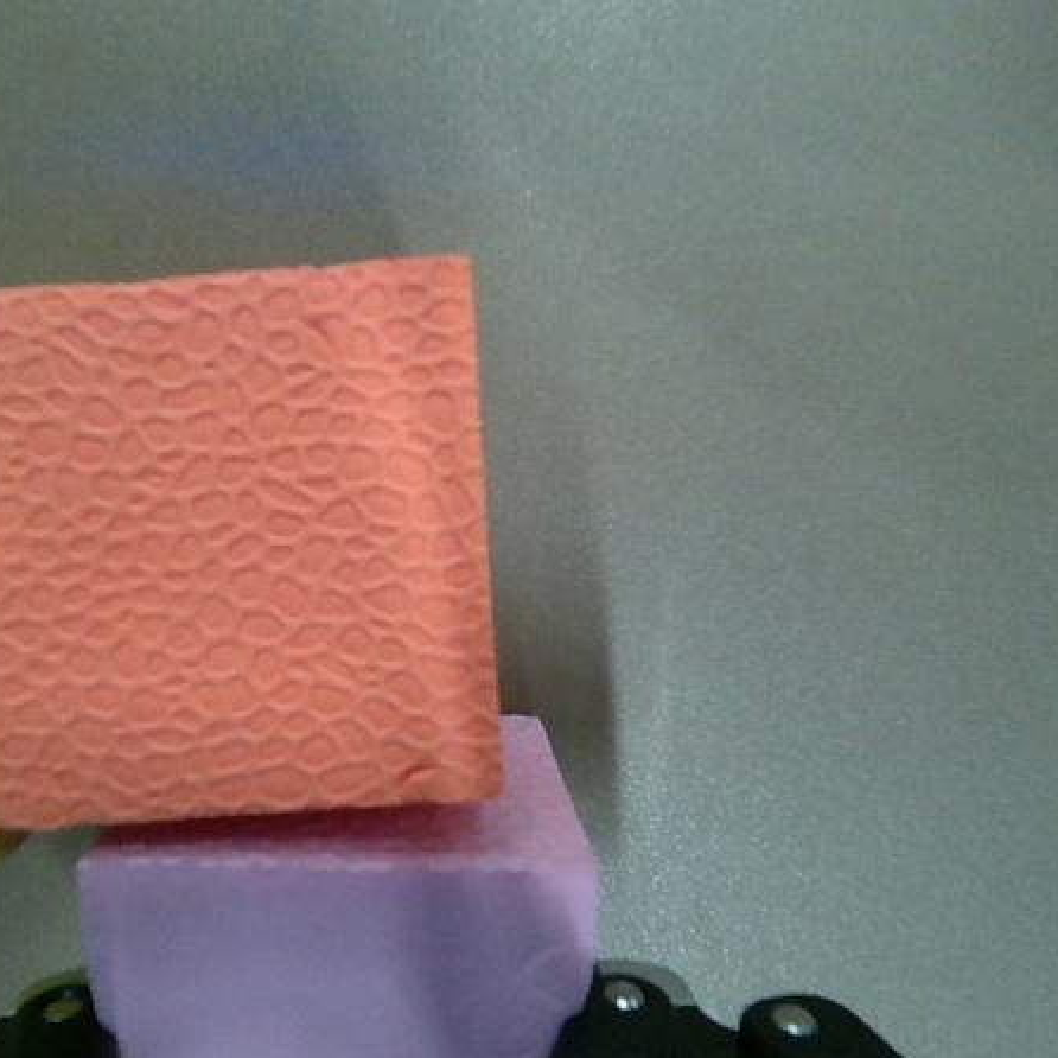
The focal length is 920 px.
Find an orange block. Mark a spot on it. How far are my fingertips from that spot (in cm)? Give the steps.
Where the fingertips would meet: at (367, 907), depth ≈ 16.4 cm
Orange block: at (214, 485), depth ≈ 9.9 cm
Ahead = object depth - fingertip depth = 9.9 - 16.4 = -6.5 cm
Right of the fingertips ≈ -1.2 cm
Down from the fingertips ≈ -6.9 cm
Total distance = √(ahead² + right² + down²) = √((-6.5)² + (-1.2)² + (-6.9)²) = 9.6 cm
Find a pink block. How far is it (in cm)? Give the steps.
Position in the image: (366, 973)
Edge pixels: (119, 1036), (595, 900)
Size in pixels = √((595 - 119)² + (1036 - 900)²) = 495 px
Physical size ≈ 5.7 cm
Distance = focal length · physical size / size in pixels = 920 · 5.7 / 495 = 10.6 cm
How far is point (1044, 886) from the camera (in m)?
0.168
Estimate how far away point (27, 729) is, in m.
0.103
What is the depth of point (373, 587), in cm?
9.9
